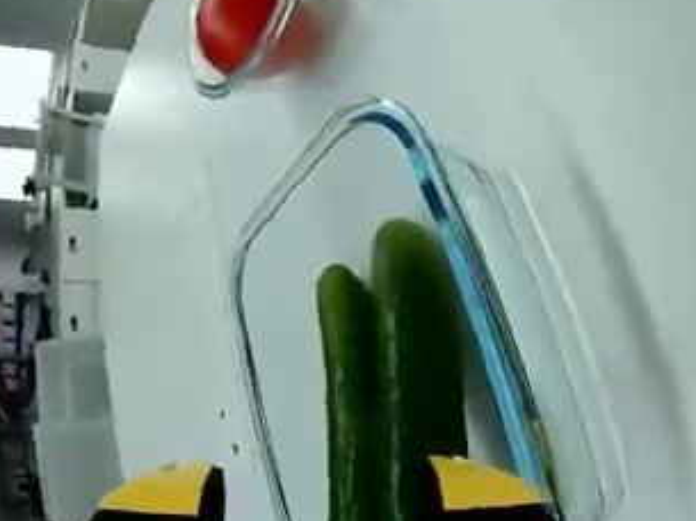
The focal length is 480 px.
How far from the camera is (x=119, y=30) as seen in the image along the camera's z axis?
345.0 centimetres

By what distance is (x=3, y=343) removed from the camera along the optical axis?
5.017m

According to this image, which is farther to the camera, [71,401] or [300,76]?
[71,401]

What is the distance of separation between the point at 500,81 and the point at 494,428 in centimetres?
14.2

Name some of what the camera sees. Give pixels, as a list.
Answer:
- round glass bowl (199, 51)
- rectangular glass dish (300, 165)

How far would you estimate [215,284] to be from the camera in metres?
0.409

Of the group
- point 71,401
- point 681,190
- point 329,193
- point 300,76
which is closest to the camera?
point 681,190

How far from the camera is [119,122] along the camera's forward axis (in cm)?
82.1

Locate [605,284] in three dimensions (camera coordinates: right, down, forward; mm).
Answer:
(89, 9, 150)

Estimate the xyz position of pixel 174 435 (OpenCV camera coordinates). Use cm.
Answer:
(-19.8, 20.6, 51.0)

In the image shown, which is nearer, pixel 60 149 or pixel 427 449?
pixel 427 449

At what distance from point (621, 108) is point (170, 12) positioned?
2.114 ft

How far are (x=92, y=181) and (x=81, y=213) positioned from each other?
212mm

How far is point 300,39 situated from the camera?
27.4 cm

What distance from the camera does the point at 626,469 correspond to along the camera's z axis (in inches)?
5.41

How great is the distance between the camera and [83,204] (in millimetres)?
2238

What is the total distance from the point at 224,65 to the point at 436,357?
204mm

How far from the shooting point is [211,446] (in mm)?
419
